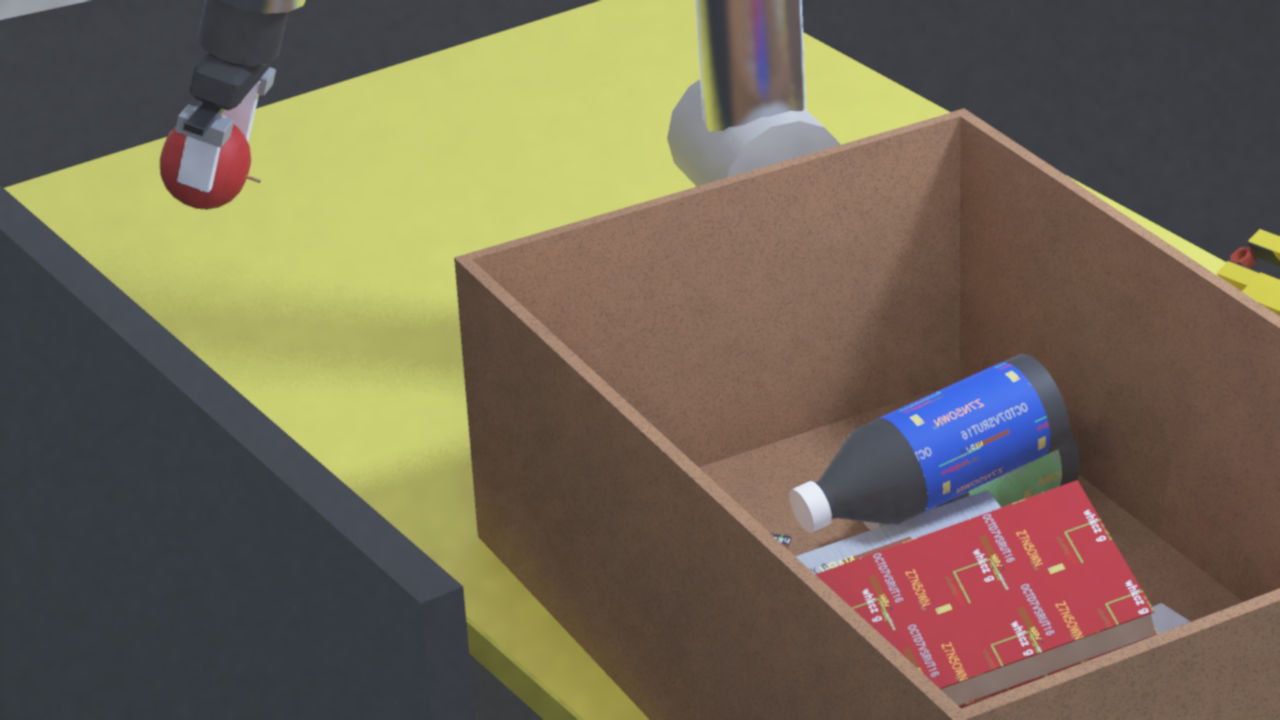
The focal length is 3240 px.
So which is further, the book located at column 1001, row 595 or the nut located at column 1244, row 256?
(1) the book
(2) the nut
2
Note to self: check how much farther the point at column 850, row 330 is from the camera than the point at column 1066, row 500.
(1) 0.32 m
(2) 1.20 m
(3) 0.62 m
(4) 0.16 m
1
Distance of the point at column 501, row 536 from the lens?
(1) 2.20 m
(2) 1.29 m
1
Depth of the bottle located at column 939, row 447 from the viewer?
(1) 2.05 m
(2) 1.43 m
1
please estimate depth for the point at column 972, row 273
(1) 0.92 m
(2) 2.32 m
(3) 1.46 m
(4) 3.70 m
2
Along the viewing direction, how far away is the point at column 1223, row 382?
(1) 3.40 m
(2) 5.59 m
(3) 2.07 m
(4) 9.17 m
3
